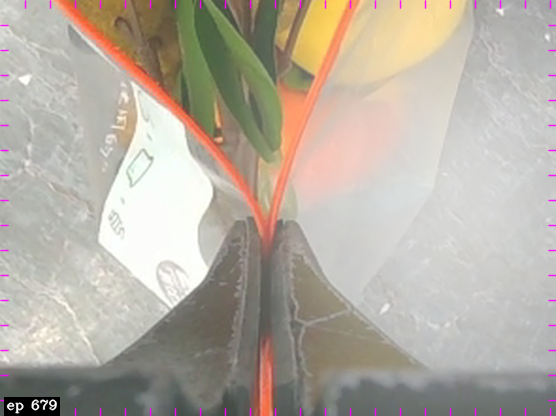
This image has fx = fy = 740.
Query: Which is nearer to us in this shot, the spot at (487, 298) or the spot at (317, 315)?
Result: spot at (317, 315)
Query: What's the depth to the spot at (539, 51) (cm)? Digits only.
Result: 34.8
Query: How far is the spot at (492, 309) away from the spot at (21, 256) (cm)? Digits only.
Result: 23.6
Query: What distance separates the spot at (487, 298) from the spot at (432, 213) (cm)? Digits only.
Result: 5.3
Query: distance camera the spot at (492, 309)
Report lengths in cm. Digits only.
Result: 37.7
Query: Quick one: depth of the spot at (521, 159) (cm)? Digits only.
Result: 36.0
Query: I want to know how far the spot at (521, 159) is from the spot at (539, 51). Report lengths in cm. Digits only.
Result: 5.3
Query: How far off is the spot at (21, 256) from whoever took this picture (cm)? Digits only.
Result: 36.3
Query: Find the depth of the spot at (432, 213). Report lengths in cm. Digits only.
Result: 36.4
